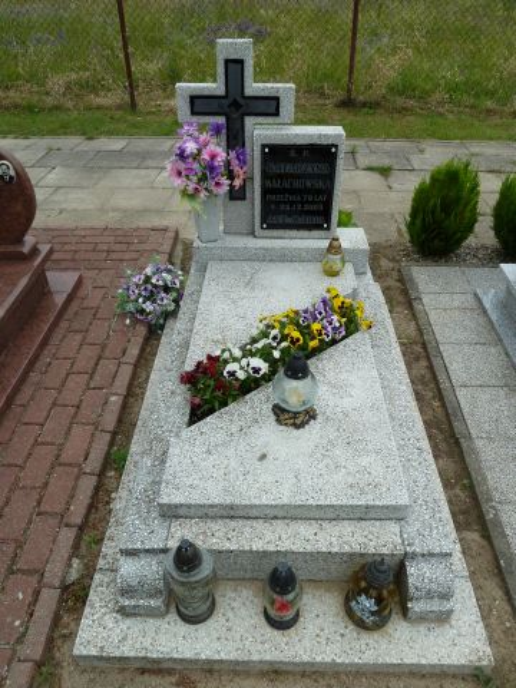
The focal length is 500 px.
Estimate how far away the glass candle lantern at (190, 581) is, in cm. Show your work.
Edges: (182, 539), (203, 622)
Actual size ≈ 23.1 cm
Size in pixels = √((203 − 182)² + (622 − 539)²) = 86 px
Depth = focal length × actual size / size in pixels = 500 × 23.1 / 86 = 134.3 cm
